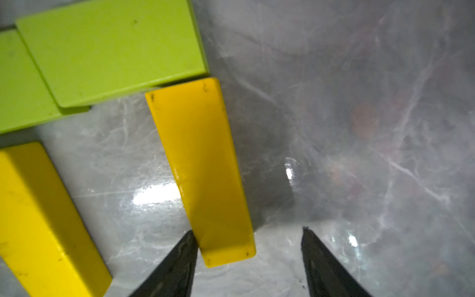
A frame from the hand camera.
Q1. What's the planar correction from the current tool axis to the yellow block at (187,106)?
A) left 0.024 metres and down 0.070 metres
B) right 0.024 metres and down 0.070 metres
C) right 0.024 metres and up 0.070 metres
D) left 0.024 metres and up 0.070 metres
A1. D

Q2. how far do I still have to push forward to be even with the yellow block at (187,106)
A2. 0.006 metres

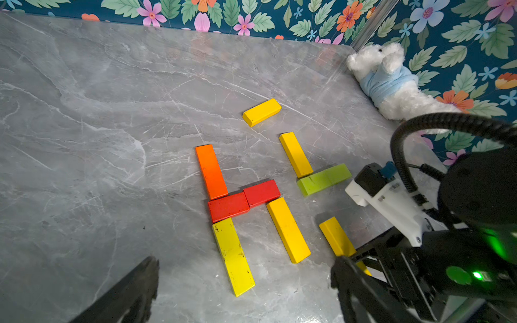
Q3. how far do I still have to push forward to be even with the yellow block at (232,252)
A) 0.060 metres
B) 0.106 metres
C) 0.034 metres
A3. B

